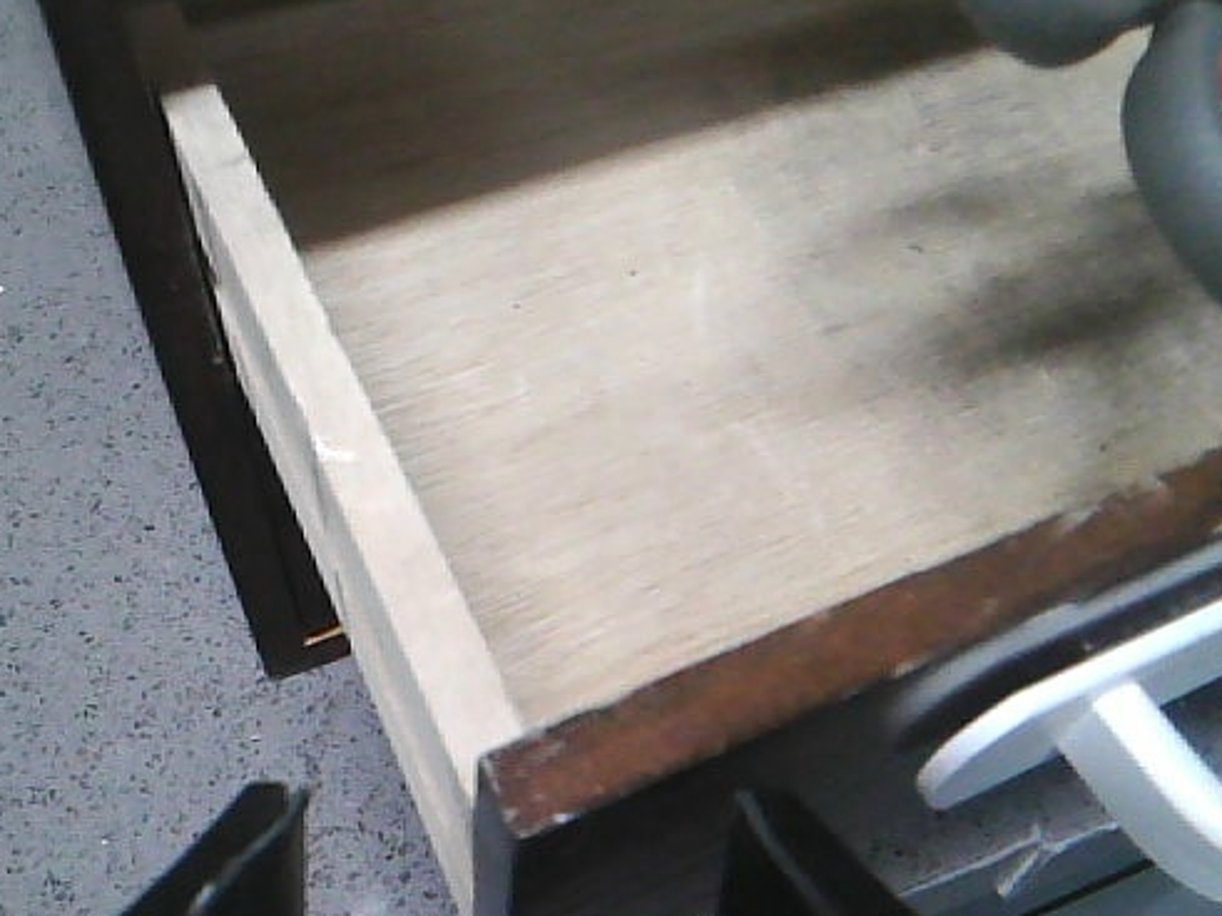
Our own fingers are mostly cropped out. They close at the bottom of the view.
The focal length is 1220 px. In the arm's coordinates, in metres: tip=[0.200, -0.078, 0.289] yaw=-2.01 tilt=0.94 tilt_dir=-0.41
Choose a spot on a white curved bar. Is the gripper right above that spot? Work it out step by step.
White curved bar: pixel (1146, 723)
Going straight down, the gripper lands at: (517, 879)
Gap right in the picture ≈ 0.076 m
Gap up in the picture ≈ 0.028 m
Picture right, in the arm's axes = (cos(yaw), sin(yaw)) = (cos(-2.01), sin(-2.01)) = (-0.425, -0.905)
Picture up, in the arm's axes = (-sin(yaw), cos(yaw)) = (0.905, -0.425)
Move = gap right * picture right + gap up * picture up = 0.076 * (-0.425, -0.905) + 0.028 * (0.905, -0.425) = (-0.007, -0.081) m
Goal = tip + move = (0.200, -0.078) + (-0.007, -0.081) = (0.193, -0.159) m
Length of the move = sqrt((-0.007)^2 + (-0.081)^2) = 0.081 m
Lined up (within 0.02 m)? 0.081 >= 0.02, so no
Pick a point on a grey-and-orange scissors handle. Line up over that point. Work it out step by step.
Grey-and-orange scissors handle: pixel (1215, 155)
Going straight down, the gripper lands at: (517, 879)
Gap right in the picture ≈ 0.092 m
Gap up in the picture ≈ 0.098 m
Picture right, in the arm's axes = (cos(yaw), sin(yaw)) = (cos(-2.01), sin(-2.01)) = (-0.425, -0.905)
Picture up, in the arm's axes = (-sin(yaw), cos(yaw)) = (0.905, -0.425)
Move = gap right * picture right + gap up * picture up = 0.092 * (-0.425, -0.905) + 0.098 * (0.905, -0.425) = (0.050, -0.125) m
Goal = tip + move = (0.200, -0.078) + (0.050, -0.125) = (0.250, -0.203) m
Length of the move = sqrt(0.050^2 + (-0.125)^2) = 0.135 m
Lined up before the move (within 0.02 m)? 0.135 >= 0.02, so no
